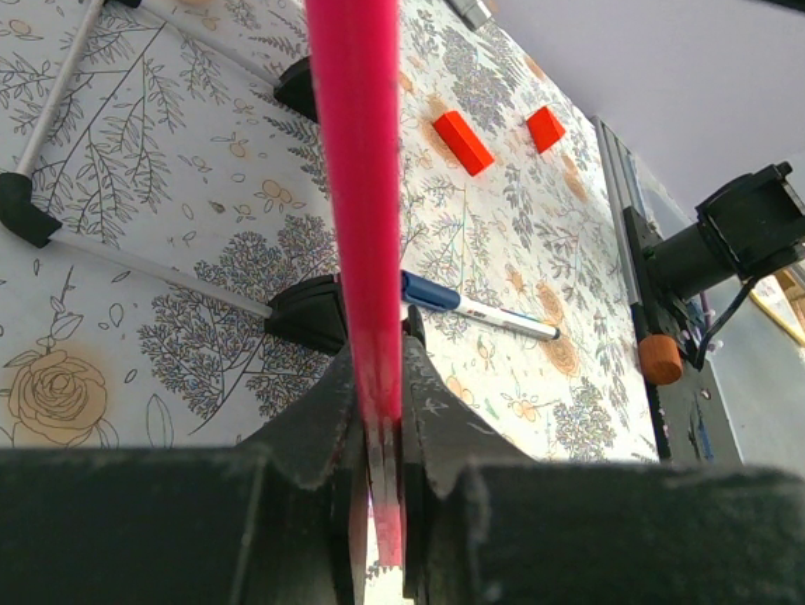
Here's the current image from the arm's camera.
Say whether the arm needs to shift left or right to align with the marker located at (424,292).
Going by the photo, right.

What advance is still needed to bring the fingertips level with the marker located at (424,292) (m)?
0.113 m forward.

